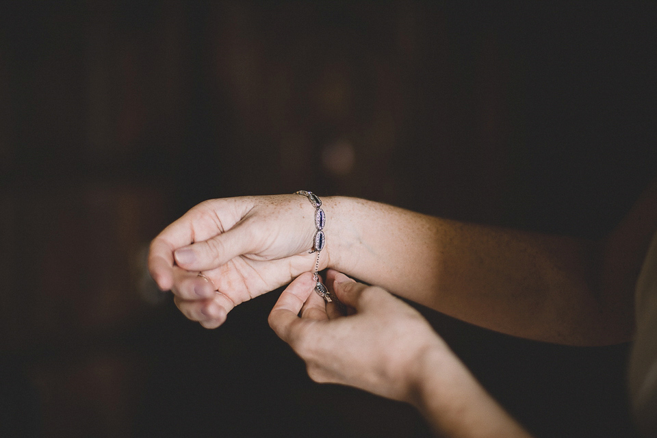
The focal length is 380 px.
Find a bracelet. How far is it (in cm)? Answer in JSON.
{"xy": [318, 239], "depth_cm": 28.8}
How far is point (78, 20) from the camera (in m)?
0.404
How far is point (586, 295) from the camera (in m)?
0.280
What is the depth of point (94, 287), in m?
0.430
